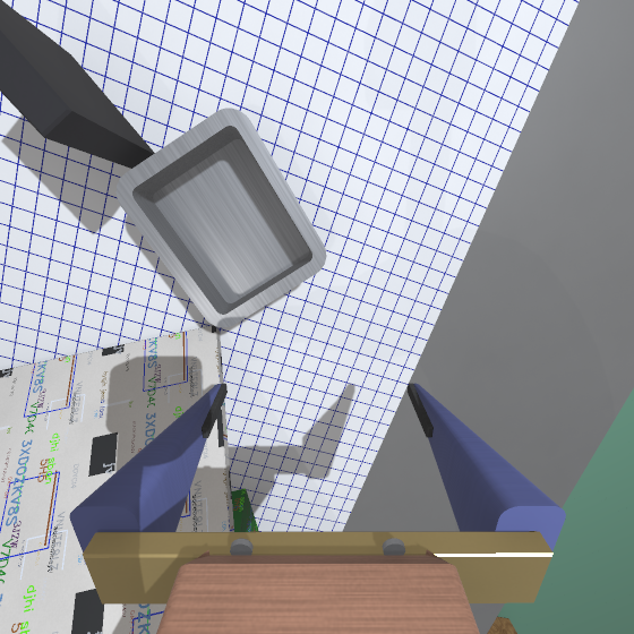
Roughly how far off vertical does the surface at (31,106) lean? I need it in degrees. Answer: 90
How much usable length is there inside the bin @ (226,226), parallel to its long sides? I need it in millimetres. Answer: 66
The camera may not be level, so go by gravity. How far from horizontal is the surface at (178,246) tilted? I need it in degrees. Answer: 89
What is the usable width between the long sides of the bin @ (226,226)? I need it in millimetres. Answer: 53
